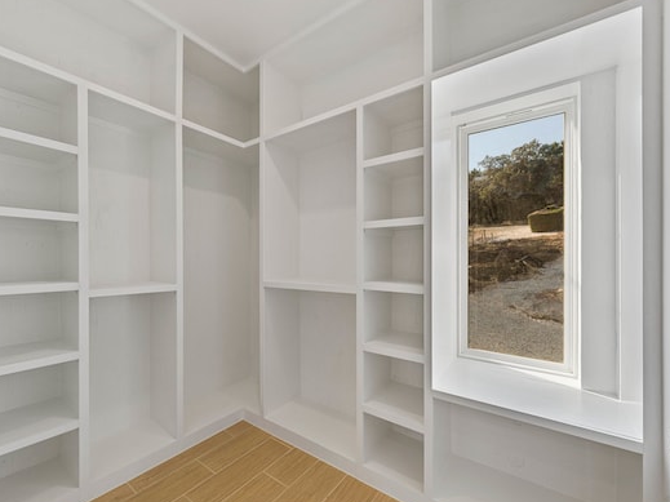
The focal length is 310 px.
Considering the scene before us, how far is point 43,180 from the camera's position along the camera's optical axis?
58.2 inches

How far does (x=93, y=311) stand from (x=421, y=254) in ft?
6.07

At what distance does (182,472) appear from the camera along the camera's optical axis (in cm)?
153

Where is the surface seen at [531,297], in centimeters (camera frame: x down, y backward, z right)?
(24, -161, 100)

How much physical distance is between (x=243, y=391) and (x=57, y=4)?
8.27 feet

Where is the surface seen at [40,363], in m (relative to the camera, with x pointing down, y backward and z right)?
(0.47, -1.22, -1.22)

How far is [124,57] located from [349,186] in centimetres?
153

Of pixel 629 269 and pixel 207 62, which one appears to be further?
pixel 207 62

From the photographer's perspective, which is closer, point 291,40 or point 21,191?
point 21,191

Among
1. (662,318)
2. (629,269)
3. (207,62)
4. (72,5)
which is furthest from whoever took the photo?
(207,62)

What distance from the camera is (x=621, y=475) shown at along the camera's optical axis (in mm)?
1265

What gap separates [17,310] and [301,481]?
1.59m

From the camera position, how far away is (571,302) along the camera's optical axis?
150 centimetres

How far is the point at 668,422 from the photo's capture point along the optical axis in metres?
0.90

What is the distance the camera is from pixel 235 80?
2220 millimetres

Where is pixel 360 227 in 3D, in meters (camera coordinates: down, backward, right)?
(-0.11, -1.55, 0.13)

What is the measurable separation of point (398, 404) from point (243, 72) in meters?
2.28

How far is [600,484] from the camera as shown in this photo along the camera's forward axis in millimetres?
1304

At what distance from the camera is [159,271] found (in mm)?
1814

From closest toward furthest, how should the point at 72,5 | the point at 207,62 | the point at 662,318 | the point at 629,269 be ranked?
the point at 662,318 < the point at 629,269 < the point at 72,5 < the point at 207,62

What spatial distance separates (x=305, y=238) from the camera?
7.22 ft

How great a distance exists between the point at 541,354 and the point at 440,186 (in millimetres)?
985

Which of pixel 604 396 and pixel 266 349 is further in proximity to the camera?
pixel 266 349
